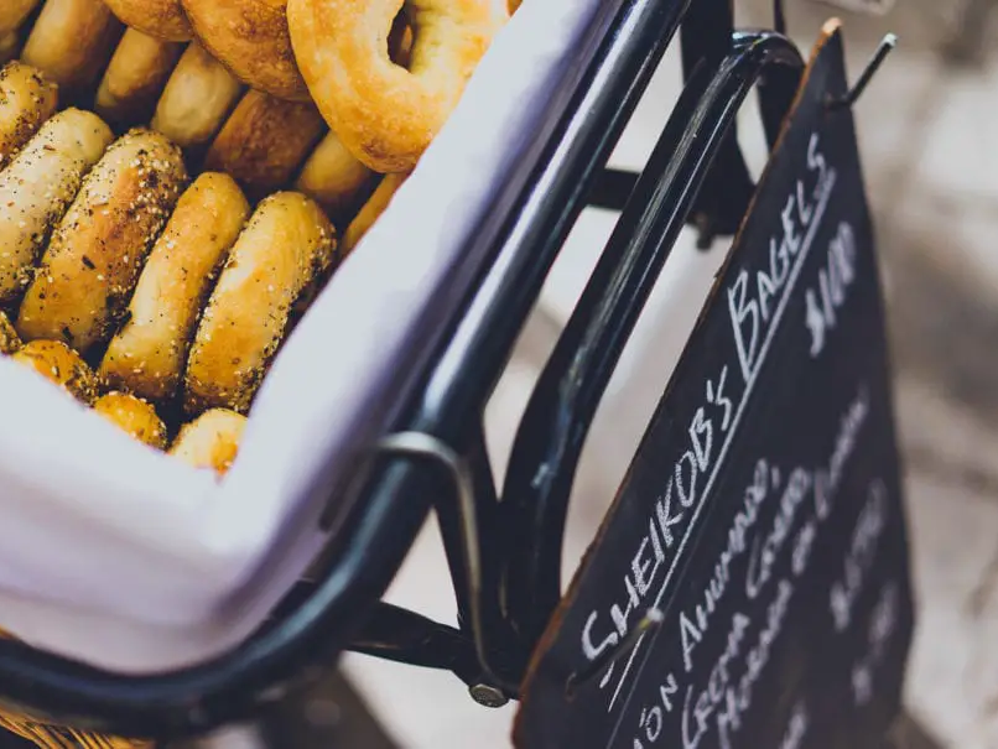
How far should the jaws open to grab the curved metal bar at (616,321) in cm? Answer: 2.8 cm
